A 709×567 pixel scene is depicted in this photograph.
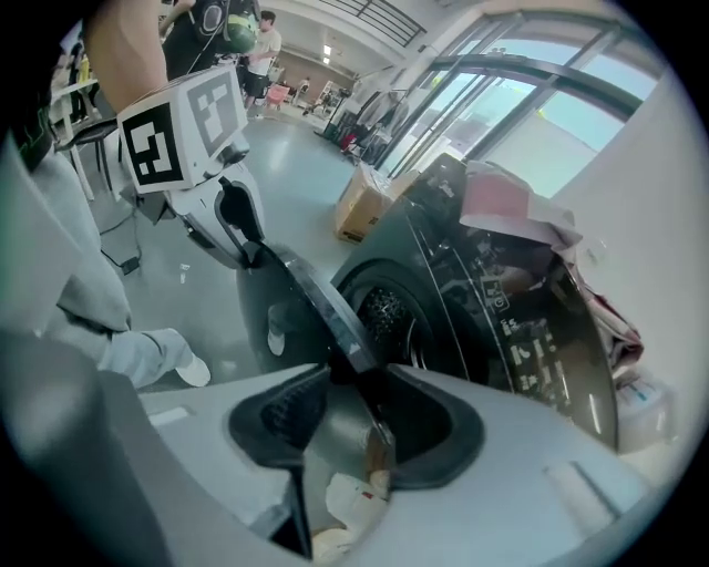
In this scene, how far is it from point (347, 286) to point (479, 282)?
355 mm

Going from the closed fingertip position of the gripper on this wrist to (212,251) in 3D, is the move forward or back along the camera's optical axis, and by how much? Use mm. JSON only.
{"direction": "forward", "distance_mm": 33}

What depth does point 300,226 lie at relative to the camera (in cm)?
117.3

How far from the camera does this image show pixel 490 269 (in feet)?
0.518

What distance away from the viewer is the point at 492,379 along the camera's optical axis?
0.128 meters

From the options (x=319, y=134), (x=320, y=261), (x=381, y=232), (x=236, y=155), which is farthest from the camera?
(x=319, y=134)

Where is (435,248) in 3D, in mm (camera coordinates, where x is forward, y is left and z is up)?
(233, -119, 51)

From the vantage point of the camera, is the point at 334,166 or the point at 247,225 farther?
the point at 334,166

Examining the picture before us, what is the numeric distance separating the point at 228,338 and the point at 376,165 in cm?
306.9

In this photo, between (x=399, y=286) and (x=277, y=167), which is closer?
(x=399, y=286)

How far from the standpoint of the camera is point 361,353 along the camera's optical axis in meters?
0.101

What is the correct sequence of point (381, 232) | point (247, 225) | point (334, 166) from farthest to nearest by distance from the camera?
point (334, 166) > point (381, 232) > point (247, 225)

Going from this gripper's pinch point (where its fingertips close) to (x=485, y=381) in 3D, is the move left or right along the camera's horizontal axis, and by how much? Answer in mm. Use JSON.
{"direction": "right", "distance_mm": 143}

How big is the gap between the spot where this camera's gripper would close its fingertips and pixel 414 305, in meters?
0.179

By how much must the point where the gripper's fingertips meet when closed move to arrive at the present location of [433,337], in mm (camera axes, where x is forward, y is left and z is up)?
(104, -113, -22)

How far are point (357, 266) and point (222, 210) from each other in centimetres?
32.2

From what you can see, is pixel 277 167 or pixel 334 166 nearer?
pixel 277 167

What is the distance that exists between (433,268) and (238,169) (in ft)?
0.924

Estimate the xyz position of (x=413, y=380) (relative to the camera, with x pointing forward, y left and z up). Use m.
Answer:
(0.078, -0.030, -0.051)

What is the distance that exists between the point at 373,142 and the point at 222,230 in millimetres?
3100

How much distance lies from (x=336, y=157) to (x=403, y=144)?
1.067 metres

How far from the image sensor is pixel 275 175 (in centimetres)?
132.0

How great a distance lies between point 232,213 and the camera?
0.592 ft

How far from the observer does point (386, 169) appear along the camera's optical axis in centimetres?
232.0

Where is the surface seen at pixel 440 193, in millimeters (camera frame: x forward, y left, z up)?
(242, -141, 149)

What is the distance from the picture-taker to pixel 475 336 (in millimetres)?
158

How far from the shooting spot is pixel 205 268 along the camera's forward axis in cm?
67.4
